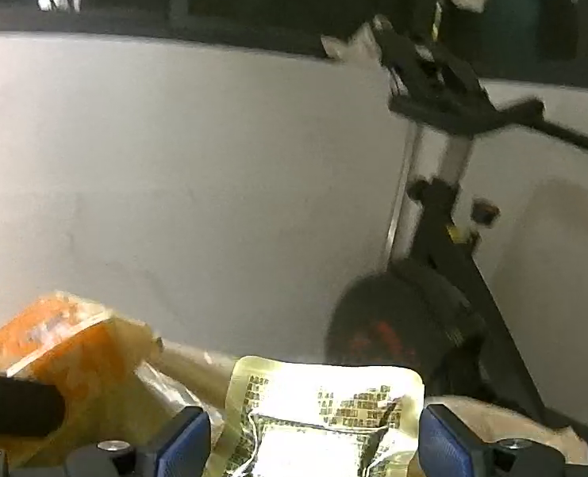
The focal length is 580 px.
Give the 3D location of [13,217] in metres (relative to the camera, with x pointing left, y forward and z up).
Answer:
(0.546, 1.067, 0.046)

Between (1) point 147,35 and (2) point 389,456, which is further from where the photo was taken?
(1) point 147,35

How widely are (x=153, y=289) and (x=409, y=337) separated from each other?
54.7cm

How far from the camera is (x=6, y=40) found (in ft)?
3.27

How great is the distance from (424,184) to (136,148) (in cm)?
58.3

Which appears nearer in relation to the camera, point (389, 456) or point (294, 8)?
point (389, 456)

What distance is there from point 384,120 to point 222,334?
668mm

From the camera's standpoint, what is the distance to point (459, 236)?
1093 mm

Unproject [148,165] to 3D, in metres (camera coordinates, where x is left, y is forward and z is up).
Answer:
(0.298, 1.196, 0.151)

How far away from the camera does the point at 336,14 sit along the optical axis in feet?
4.90

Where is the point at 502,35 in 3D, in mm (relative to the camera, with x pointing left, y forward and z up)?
(-548, 1450, 547)

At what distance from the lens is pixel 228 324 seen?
1.36 metres

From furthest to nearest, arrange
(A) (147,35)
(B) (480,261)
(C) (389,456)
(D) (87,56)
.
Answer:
(B) (480,261)
(A) (147,35)
(D) (87,56)
(C) (389,456)

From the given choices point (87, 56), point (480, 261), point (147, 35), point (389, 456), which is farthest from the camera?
point (480, 261)

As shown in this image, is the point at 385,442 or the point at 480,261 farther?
the point at 480,261

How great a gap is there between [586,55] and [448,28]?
417mm

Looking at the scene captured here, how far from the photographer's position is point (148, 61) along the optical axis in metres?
1.15

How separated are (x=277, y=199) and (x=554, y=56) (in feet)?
2.51

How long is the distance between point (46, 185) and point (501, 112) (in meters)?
0.83

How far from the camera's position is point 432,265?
1.14 meters

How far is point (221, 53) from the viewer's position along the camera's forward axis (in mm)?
1237

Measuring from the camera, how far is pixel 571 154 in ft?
3.75

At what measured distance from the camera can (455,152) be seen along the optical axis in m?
1.08
